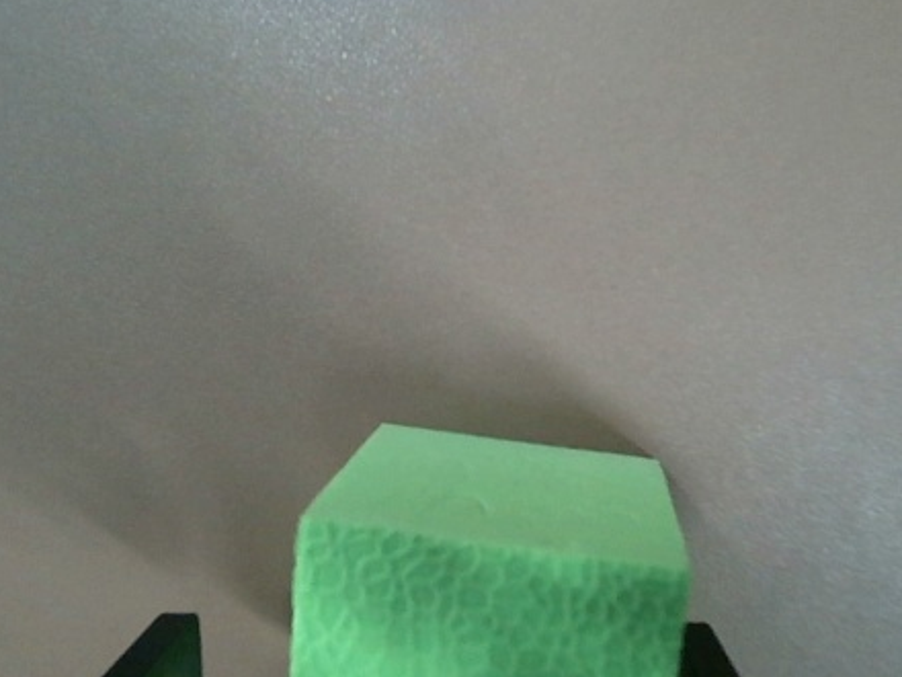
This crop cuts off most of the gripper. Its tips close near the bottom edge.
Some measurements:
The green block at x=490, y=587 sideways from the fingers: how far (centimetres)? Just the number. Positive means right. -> +1.1
